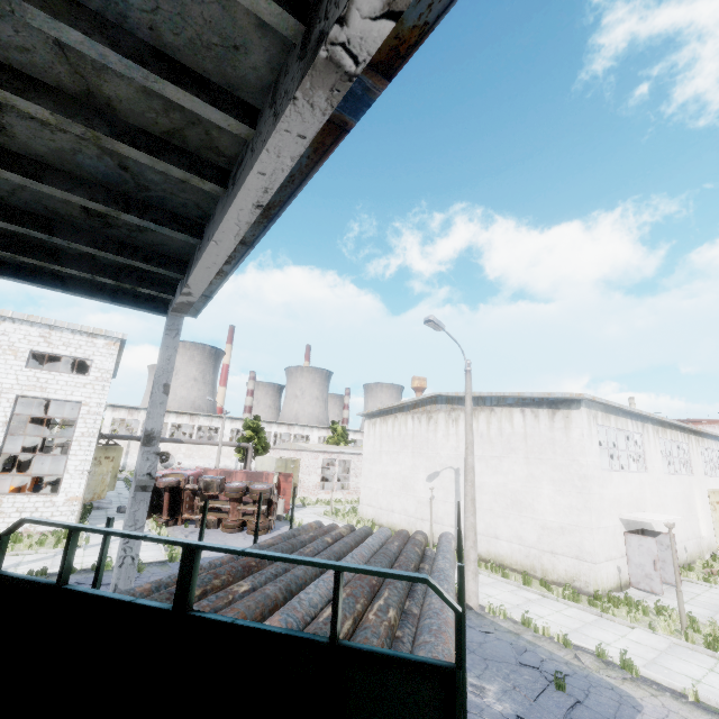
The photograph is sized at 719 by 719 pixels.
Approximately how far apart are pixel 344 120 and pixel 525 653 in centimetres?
1292

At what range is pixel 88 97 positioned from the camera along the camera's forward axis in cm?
369

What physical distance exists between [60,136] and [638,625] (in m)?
19.0

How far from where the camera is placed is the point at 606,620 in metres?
12.3

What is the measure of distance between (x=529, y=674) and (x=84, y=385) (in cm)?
2456

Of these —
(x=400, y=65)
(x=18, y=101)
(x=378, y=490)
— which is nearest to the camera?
(x=400, y=65)

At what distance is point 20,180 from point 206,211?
6.84 feet

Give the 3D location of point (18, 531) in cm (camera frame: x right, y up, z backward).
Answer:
(-1641, -830, -1730)

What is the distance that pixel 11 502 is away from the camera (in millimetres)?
18578

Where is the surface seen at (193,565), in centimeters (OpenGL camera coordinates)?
(-103, -128, -223)

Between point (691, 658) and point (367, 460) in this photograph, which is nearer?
point (691, 658)

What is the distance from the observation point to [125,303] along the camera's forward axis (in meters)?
7.60

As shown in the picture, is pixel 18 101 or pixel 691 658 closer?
pixel 18 101

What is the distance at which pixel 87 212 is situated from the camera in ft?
17.5

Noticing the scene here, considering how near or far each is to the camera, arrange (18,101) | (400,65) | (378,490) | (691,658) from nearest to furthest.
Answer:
(400,65) → (18,101) → (691,658) → (378,490)

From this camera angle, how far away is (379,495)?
85.0 feet

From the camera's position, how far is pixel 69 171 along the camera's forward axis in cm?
461

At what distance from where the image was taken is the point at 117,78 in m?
3.51

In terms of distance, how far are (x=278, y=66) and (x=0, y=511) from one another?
25.3 metres

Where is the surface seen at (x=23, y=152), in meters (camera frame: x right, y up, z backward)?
(-4.07, 2.50, -4.34)

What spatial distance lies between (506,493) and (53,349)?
2610cm

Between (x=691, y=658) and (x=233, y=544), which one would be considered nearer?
(x=691, y=658)

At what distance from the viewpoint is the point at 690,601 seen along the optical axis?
576 inches
